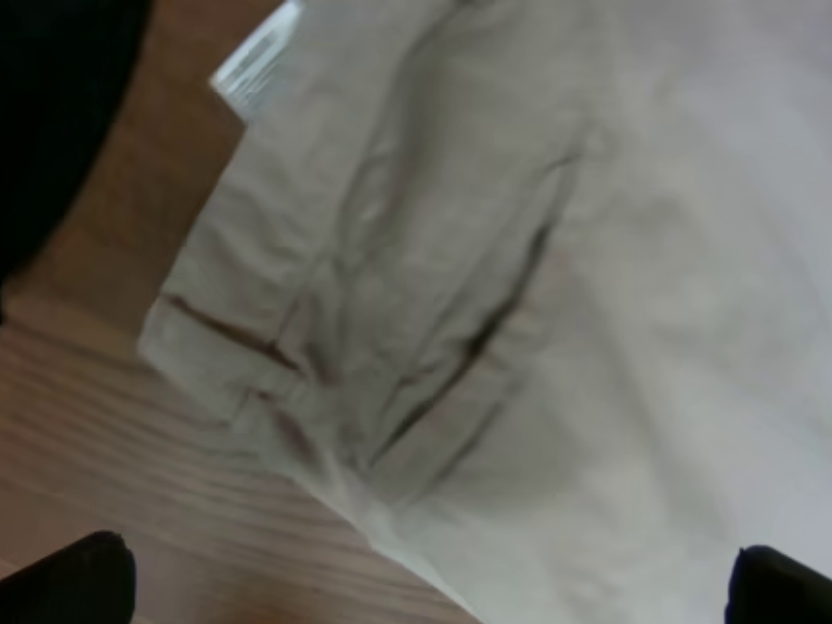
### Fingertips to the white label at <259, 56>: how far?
About 6.6 in straight-line.

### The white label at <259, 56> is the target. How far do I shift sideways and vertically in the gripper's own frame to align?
It's 2.1 in left and 2.7 in up in the gripper's frame.

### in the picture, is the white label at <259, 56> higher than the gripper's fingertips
Yes.

